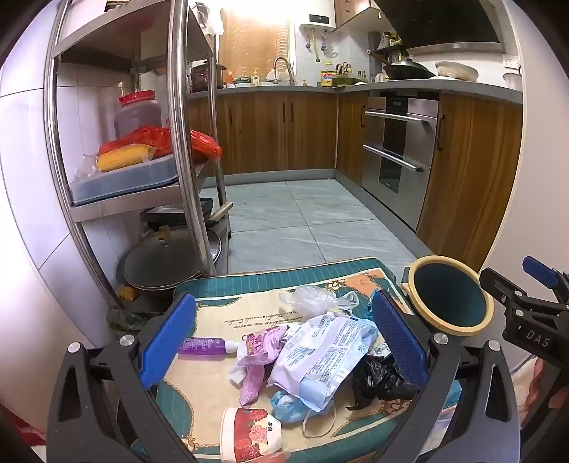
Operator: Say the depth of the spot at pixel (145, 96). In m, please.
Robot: 0.539m.
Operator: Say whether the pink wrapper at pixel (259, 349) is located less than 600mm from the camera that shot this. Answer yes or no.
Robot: Yes.
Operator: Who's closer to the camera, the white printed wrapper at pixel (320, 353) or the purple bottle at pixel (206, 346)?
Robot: The white printed wrapper.
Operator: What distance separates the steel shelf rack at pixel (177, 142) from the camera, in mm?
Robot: 337mm.
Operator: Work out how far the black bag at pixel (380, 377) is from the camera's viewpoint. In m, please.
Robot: 0.228m.
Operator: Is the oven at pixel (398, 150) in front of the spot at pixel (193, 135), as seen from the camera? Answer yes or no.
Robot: No.
